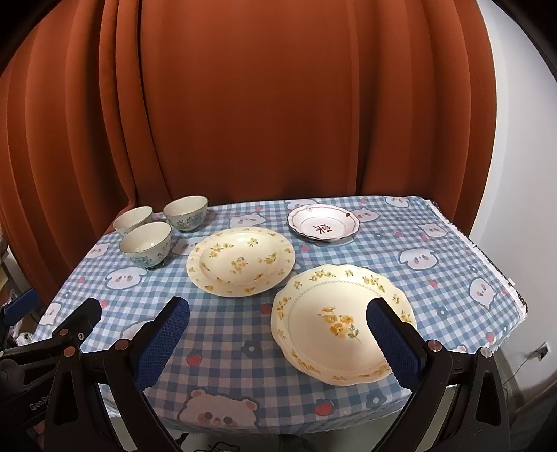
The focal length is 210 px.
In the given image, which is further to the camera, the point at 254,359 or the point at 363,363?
the point at 254,359

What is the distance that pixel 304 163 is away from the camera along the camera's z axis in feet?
1.991

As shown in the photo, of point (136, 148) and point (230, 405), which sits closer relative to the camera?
point (230, 405)

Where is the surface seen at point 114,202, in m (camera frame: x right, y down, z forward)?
(-0.597, -0.134, 0.612)

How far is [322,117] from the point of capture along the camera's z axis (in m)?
0.520

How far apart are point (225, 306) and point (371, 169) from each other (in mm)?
604

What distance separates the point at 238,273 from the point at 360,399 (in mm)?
296

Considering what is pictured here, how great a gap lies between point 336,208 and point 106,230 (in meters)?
0.795

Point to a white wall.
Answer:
(522,173)

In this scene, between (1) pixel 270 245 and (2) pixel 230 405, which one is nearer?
(2) pixel 230 405

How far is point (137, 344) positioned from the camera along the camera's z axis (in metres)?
0.063

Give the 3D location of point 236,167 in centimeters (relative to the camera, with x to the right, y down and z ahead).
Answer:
(-12.0, -20.9, 59.8)

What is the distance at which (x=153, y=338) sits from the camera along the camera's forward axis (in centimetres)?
7.0

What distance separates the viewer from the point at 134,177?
542 mm

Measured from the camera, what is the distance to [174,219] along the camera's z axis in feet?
1.565

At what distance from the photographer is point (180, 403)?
191mm

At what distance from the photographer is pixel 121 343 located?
0.202 feet

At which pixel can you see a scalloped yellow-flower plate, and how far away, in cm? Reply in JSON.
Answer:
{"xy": [339, 318], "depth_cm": 30.0}

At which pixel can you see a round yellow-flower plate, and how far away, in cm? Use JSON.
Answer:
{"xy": [240, 260], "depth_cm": 42.8}

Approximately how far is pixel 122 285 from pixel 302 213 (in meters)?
0.471
